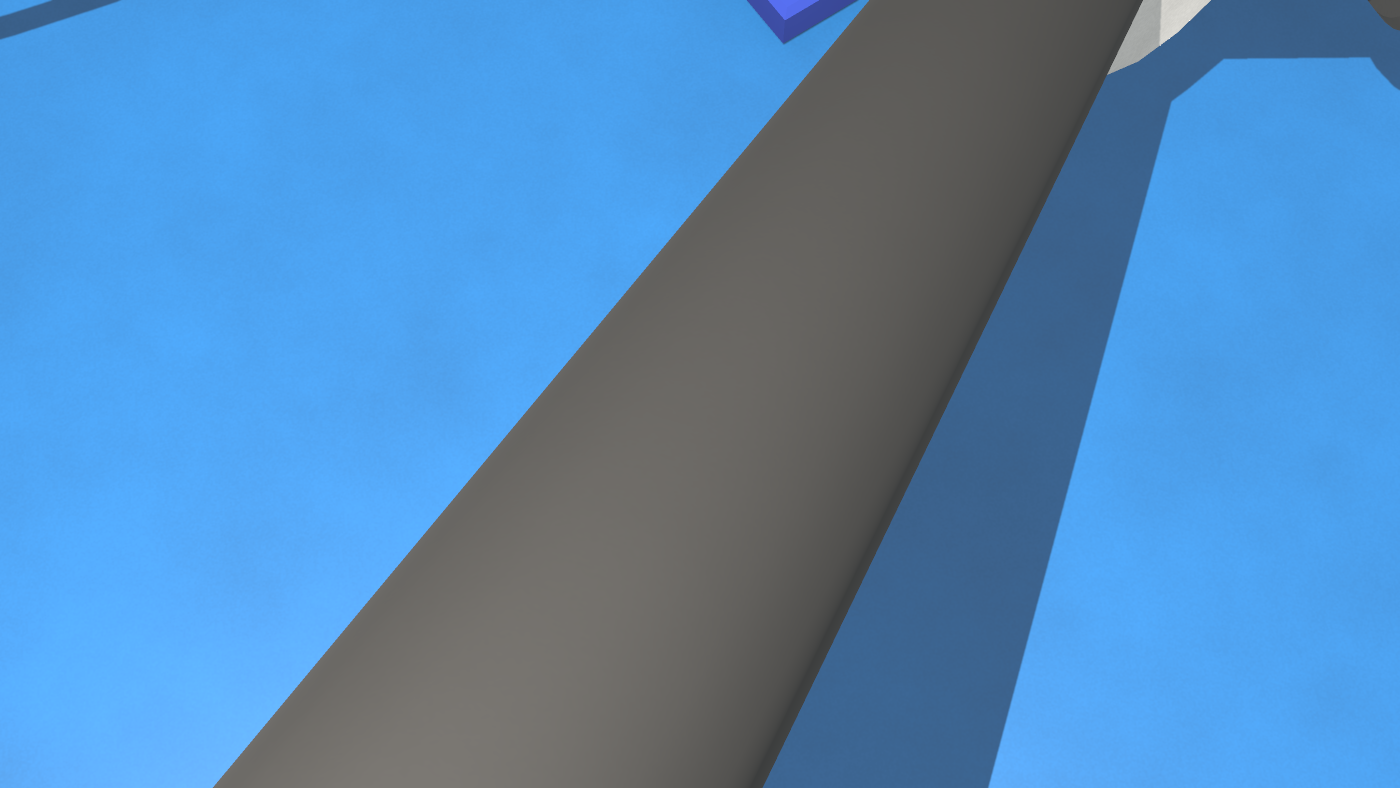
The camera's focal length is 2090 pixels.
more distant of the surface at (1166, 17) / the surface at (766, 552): the surface at (1166, 17)
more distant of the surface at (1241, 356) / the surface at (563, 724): the surface at (1241, 356)
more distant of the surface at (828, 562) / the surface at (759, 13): the surface at (759, 13)
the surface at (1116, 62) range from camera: 0.464 metres
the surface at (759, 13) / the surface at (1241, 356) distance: 0.157 metres
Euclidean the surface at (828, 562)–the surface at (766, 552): 0.014 metres
